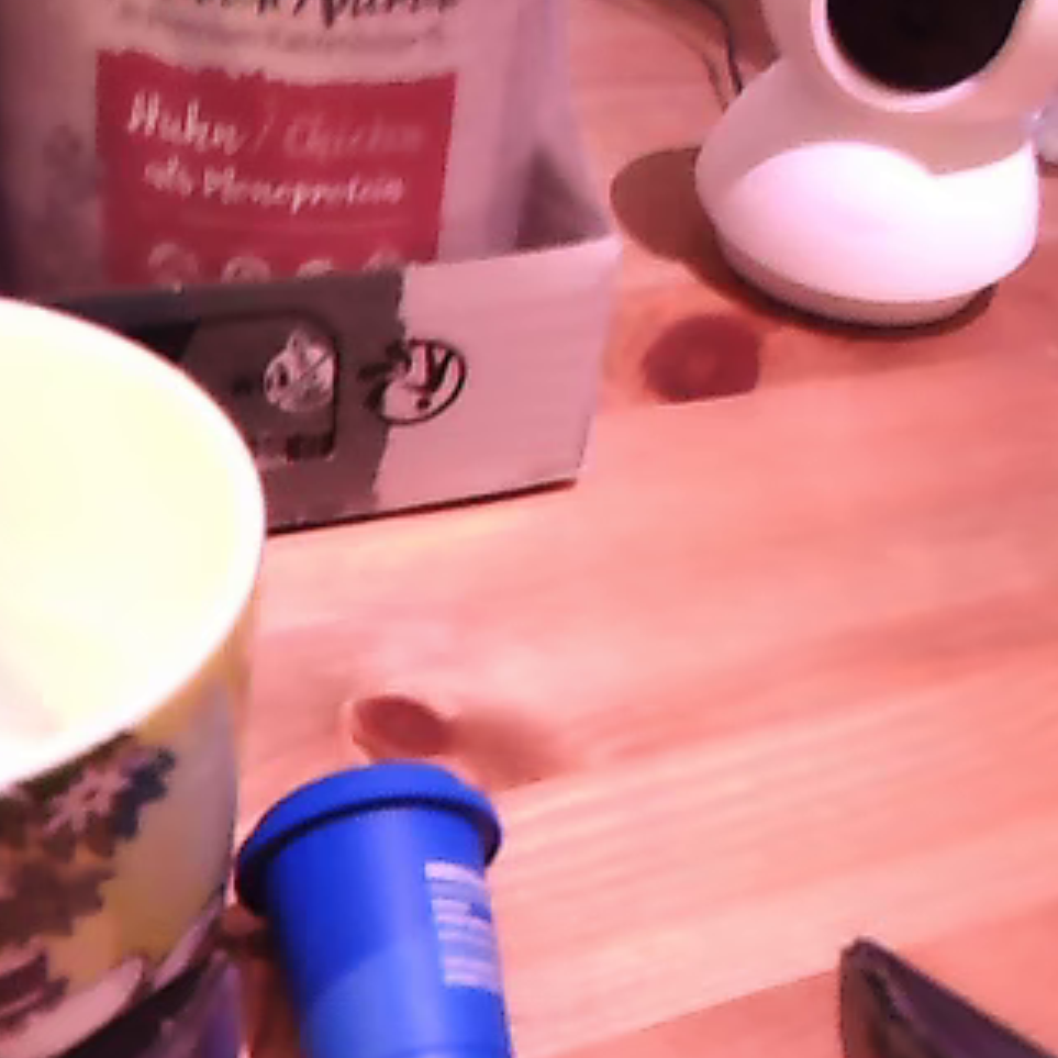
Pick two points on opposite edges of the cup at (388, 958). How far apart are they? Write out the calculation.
Physical size ≈ 2.7 cm
Edges: (285, 964), (496, 952)
Apparent size = √((496 − 285)² + (964 − 952)²) = 211 px
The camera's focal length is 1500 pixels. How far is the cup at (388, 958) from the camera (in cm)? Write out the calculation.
Distance from the camera = focal length × physical size / apparent size = 1500 × 2.7 / 211 = 19.2 cm
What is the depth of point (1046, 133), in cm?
43.3
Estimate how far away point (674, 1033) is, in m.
0.210
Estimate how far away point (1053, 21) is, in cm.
31.2
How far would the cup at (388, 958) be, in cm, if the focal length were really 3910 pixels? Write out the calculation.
Distance from the camera = focal length × physical size / apparent size = 3910 × 2.7 / 211 = 50.0 cm
